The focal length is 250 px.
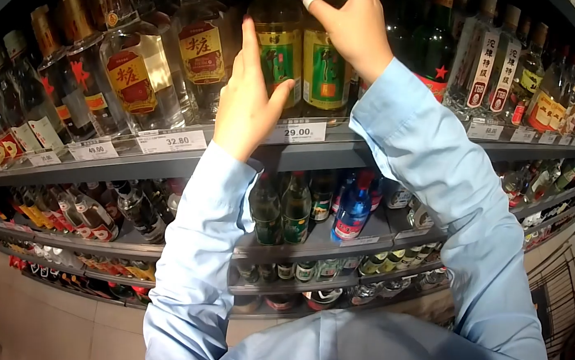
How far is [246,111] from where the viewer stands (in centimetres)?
25.6

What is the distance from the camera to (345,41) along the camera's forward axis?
0.21 m

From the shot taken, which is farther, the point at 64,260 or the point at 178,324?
the point at 64,260

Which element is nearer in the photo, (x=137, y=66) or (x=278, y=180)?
(x=137, y=66)

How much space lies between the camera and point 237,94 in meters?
0.26

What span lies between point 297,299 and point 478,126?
1.06 m

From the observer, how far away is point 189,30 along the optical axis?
25.5cm

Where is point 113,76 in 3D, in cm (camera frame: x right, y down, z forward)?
(-20.8, -12.5, 23.3)

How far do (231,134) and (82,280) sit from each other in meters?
1.32

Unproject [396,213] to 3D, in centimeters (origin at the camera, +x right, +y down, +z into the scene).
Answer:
(30.5, 9.2, 65.4)

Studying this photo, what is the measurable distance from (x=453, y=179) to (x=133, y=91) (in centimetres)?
37.5

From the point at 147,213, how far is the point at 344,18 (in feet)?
1.83

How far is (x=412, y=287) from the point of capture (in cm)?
112.7

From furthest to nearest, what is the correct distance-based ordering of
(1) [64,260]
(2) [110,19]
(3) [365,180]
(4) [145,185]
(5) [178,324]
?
1. (1) [64,260]
2. (4) [145,185]
3. (3) [365,180]
4. (5) [178,324]
5. (2) [110,19]

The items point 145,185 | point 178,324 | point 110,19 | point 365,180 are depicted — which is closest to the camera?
point 110,19

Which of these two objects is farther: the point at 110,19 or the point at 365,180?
the point at 365,180

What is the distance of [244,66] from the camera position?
25.7 cm

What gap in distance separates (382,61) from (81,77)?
36.0cm

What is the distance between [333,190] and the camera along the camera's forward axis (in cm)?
56.9

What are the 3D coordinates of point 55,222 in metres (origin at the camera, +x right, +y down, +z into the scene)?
(-0.729, 0.145, 0.537)

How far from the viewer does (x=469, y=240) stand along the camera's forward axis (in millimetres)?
227

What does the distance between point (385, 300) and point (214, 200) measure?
4.211ft

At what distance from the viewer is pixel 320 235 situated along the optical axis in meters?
0.62
